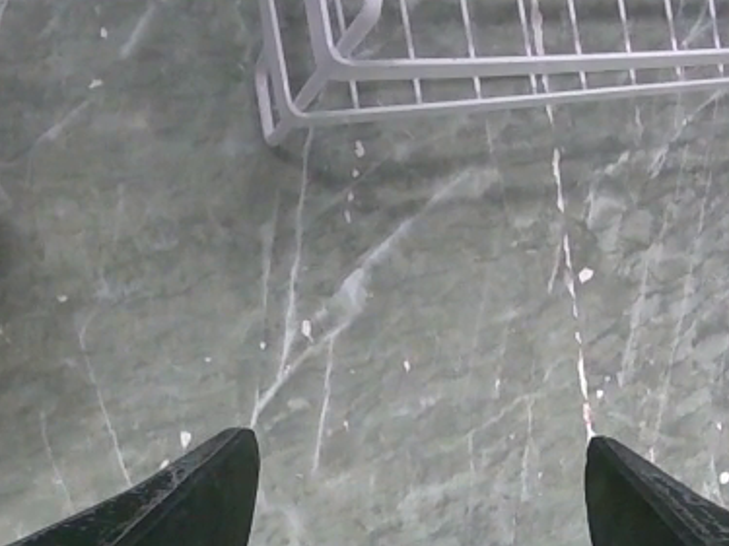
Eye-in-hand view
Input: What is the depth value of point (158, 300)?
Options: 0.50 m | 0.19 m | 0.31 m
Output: 0.31 m
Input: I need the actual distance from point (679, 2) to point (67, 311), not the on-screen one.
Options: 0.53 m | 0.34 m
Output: 0.34 m
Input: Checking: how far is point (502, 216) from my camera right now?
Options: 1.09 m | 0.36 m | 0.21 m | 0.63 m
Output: 0.36 m
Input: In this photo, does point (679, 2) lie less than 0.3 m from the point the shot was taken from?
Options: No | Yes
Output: No
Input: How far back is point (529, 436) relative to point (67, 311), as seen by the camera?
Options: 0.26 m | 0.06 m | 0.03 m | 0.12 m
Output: 0.06 m
